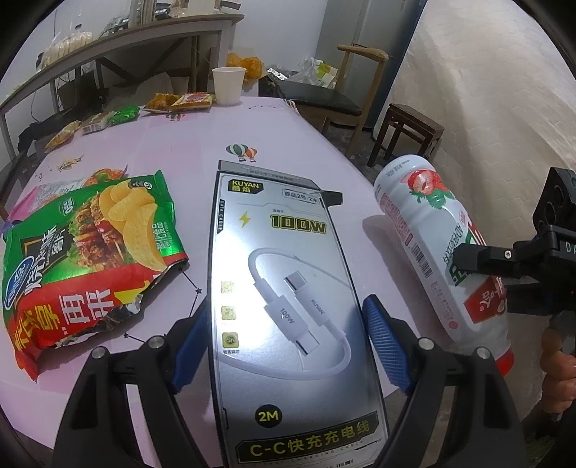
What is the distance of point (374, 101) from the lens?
4.780 feet

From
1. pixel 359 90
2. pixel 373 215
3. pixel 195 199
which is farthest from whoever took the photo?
pixel 359 90

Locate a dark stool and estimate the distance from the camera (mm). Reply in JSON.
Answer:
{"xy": [410, 129], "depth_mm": 1020}

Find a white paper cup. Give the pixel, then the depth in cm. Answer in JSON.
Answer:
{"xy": [228, 86], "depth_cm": 36.2}

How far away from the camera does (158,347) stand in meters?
0.065

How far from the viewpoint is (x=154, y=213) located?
0.158 m

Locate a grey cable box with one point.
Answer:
(288, 295)

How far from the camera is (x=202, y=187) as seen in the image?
0.712 feet

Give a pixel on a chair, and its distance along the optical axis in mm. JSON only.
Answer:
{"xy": [323, 97], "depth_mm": 793}

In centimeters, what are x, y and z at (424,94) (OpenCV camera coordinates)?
(94.5, -101.8, 104.6)

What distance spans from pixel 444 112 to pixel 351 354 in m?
1.590

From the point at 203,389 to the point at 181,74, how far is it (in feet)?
5.162

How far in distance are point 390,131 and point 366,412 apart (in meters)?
1.759

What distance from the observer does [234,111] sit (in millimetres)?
376

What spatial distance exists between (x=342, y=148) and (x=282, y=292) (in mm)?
1475

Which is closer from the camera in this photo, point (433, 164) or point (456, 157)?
point (456, 157)

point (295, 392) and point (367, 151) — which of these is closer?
point (295, 392)

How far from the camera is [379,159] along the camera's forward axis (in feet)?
4.563

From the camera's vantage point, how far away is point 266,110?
403mm

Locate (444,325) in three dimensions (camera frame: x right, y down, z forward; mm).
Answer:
(127, 67, 136)

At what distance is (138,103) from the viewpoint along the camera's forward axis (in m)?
0.809
